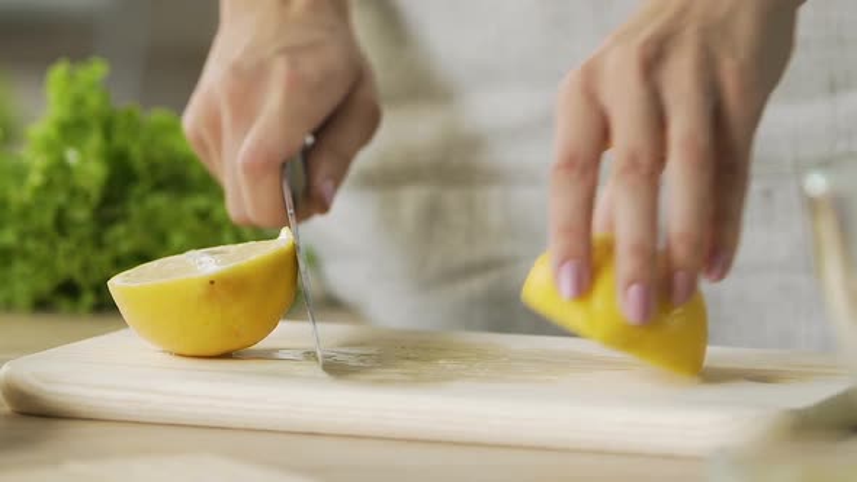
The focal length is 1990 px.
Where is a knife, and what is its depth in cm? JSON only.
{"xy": [292, 199], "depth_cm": 74.1}
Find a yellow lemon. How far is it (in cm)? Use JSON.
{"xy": [209, 296], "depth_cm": 66.7}
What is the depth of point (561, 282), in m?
0.631
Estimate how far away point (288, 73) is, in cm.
75.4
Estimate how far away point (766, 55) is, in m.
0.657
